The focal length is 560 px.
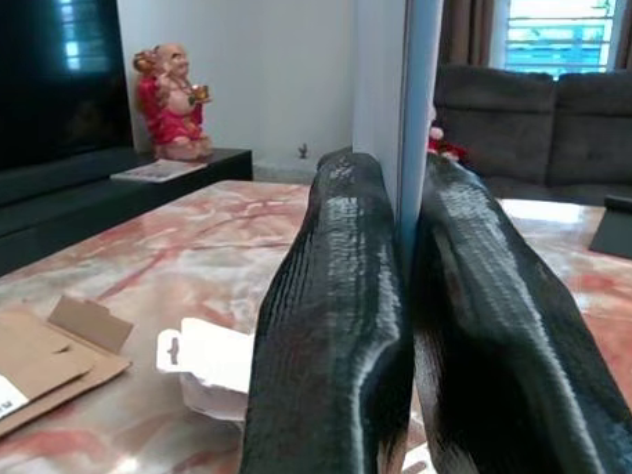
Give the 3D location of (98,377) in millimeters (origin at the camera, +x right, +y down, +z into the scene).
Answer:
(-162, 105, 424)

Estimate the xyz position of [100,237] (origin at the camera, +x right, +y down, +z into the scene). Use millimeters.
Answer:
(-289, -1, 758)

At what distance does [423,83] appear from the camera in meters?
0.065

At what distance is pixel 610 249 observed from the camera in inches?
26.14

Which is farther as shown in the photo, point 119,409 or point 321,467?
point 119,409

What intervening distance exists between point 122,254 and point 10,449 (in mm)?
351

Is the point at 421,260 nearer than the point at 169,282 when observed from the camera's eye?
Yes

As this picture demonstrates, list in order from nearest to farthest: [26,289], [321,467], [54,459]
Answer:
1. [321,467]
2. [54,459]
3. [26,289]

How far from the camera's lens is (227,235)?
29.51 inches

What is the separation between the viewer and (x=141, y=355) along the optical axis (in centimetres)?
46.3

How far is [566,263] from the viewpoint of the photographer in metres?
0.637

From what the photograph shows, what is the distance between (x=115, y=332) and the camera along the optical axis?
47.1 cm

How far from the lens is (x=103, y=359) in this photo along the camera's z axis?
1.475ft

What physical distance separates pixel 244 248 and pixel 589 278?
40.2 centimetres

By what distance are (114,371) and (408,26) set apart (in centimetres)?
42.5

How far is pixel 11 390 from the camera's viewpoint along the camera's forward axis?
0.402m
